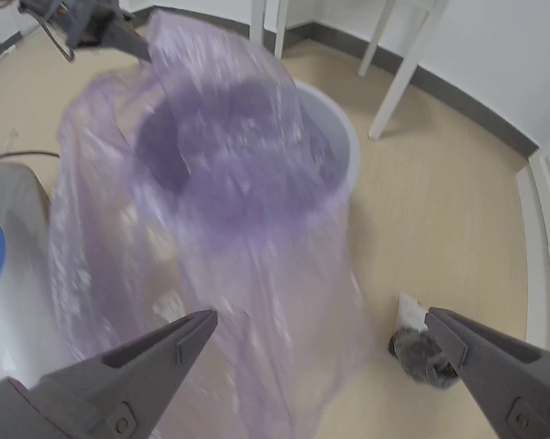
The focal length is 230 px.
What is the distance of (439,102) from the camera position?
28.09 inches

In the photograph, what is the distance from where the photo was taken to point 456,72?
23.45 inches

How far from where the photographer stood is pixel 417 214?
45.5 centimetres

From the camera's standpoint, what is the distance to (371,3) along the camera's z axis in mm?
588

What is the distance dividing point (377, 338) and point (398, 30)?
102.8 centimetres

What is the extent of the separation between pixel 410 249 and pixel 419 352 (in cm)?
24.5

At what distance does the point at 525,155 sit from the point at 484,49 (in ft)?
1.75

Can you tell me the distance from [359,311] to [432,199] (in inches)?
13.69

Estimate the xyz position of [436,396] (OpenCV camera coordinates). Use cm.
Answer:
(27.0, 33.1, 28.2)

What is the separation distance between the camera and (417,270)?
39.3cm

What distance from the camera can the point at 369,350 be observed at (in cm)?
32.9

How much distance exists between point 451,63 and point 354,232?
0.83 m

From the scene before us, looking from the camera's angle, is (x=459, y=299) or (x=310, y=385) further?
(x=459, y=299)

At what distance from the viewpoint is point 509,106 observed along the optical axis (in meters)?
0.54

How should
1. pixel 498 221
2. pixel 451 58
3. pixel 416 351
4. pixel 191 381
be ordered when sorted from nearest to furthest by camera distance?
pixel 416 351
pixel 191 381
pixel 498 221
pixel 451 58

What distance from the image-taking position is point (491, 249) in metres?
0.42

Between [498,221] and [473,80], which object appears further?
[473,80]

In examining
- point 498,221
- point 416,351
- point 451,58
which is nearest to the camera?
point 416,351

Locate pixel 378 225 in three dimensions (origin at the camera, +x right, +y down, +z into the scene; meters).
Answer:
(0.212, 0.015, 0.438)

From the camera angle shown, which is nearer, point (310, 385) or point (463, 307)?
point (310, 385)

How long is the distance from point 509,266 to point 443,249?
23.9 centimetres

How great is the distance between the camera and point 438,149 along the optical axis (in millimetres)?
569

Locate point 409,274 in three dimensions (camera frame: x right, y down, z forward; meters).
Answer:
(0.260, 0.114, 0.390)
